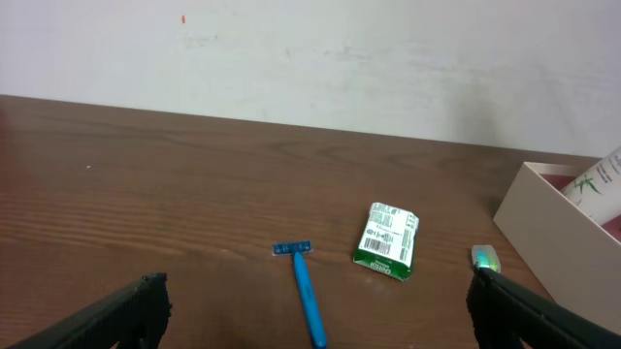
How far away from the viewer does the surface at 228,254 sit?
322 mm

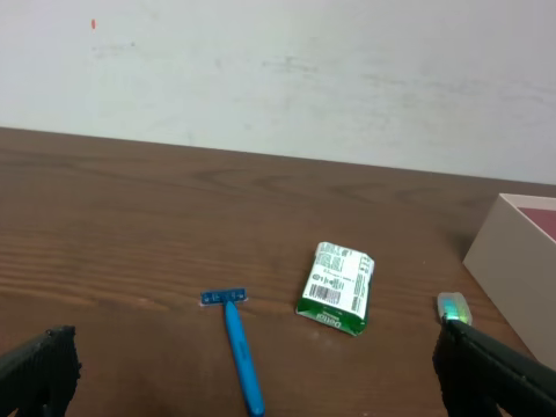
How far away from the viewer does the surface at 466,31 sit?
553 mm

